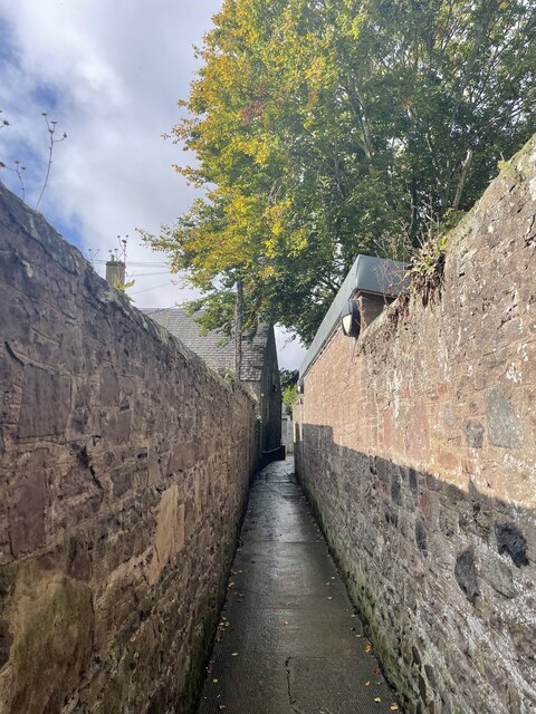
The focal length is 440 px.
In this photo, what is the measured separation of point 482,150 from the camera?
10.6m

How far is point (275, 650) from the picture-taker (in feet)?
14.3

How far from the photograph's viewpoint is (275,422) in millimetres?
28984

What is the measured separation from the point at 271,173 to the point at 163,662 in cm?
1007

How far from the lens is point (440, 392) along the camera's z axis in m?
3.01

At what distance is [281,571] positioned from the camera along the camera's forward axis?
650 cm

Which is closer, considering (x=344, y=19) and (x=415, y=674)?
(x=415, y=674)

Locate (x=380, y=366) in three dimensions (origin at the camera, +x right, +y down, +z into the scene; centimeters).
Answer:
(119, 10, 464)

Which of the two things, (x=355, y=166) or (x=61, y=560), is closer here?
(x=61, y=560)

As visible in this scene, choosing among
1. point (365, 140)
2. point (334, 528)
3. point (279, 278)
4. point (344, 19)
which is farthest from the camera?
point (279, 278)

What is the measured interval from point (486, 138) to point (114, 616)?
1235 centimetres

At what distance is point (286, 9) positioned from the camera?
30.6ft

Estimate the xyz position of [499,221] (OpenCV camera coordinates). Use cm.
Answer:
(116, -68, 219)

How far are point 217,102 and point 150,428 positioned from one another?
10.7 m

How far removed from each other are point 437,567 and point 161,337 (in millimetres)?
2442

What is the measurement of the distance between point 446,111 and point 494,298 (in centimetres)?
983

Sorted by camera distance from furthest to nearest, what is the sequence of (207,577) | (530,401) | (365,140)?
(365,140), (207,577), (530,401)

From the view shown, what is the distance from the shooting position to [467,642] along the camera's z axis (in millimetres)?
2504

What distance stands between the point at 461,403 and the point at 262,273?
942cm

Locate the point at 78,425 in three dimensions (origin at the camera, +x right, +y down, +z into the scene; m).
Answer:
(-0.76, 0.28, 1.76)

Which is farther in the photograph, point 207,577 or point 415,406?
point 207,577

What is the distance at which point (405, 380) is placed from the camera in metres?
3.79

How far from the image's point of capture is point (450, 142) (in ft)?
33.9
